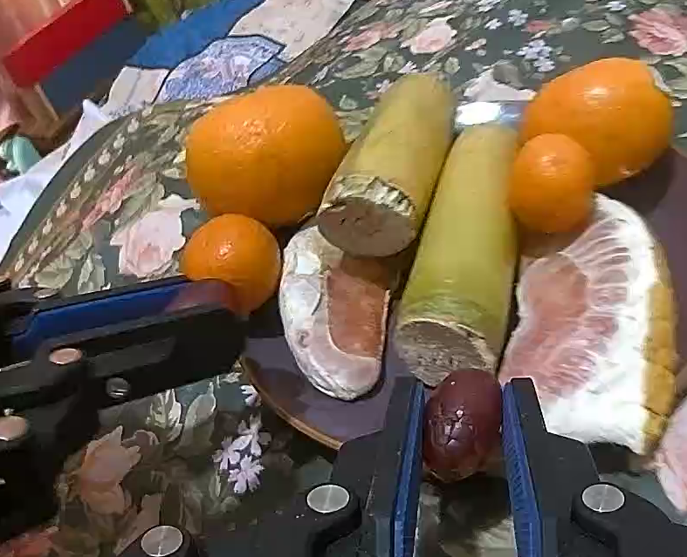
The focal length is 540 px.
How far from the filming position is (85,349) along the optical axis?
11.1 cm

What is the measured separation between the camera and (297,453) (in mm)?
175

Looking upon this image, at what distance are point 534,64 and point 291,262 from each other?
0.201 m

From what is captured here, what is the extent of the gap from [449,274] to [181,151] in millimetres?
227

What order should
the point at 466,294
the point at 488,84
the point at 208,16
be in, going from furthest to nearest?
the point at 208,16
the point at 488,84
the point at 466,294

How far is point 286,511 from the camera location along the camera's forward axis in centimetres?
7.8

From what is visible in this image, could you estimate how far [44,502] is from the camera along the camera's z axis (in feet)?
0.250

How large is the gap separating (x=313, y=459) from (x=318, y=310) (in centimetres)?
4.9

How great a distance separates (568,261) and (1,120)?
1792 mm

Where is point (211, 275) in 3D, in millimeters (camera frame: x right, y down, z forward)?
(-45, -1, 181)

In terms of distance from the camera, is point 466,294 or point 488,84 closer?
point 466,294

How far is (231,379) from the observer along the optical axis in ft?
0.665

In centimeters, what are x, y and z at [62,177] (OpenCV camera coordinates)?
(-24.3, -8.1, 41.0)

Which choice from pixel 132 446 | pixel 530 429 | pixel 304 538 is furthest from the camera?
pixel 132 446

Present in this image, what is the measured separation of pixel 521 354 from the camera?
0.477 feet

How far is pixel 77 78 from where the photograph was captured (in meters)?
0.955

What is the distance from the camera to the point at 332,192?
17.4 cm

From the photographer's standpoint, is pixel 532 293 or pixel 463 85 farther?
pixel 463 85

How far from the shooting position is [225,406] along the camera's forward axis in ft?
0.642

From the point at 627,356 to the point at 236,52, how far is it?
0.890 m

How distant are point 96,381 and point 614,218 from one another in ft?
0.515

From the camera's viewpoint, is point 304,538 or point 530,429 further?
point 530,429

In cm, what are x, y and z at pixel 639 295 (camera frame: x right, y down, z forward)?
(8.0, 0.5, 13.1)
